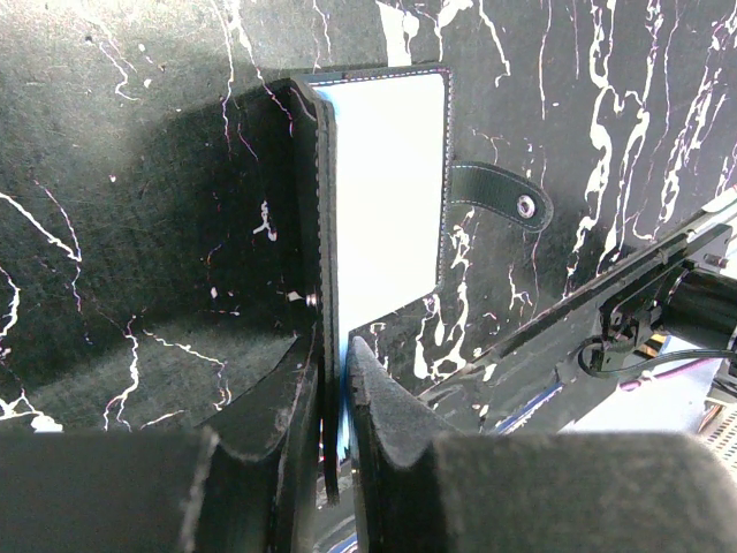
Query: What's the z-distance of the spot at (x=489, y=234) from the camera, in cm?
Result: Estimated at 26.6 centimetres.
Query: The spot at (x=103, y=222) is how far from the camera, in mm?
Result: Roughly 145 millimetres from the viewpoint.
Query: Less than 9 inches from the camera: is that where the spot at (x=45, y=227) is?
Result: yes
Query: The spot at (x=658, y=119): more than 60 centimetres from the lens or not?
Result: no
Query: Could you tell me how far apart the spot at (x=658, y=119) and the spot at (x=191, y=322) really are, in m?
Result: Close to 0.318 metres.
